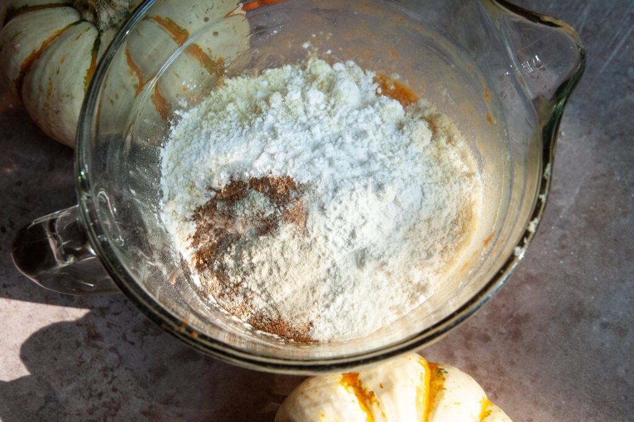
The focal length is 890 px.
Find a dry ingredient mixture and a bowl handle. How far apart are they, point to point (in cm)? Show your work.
Dry ingredient mixture: pixel (318, 199), depth: about 39.8 cm
Bowl handle: pixel (60, 256), depth: about 42.3 cm
Offset across the image: about 12.6 cm
Depth offset = 42.3 - 39.8 = 2.5 cm
Straight-line distance = sqrt(offset across the image^2 + depth offset^2) = sqrt(12.6^2 + 2.5^2) = 12.8 cm
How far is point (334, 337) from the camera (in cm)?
40.0
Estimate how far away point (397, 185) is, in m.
0.398
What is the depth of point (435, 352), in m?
0.480
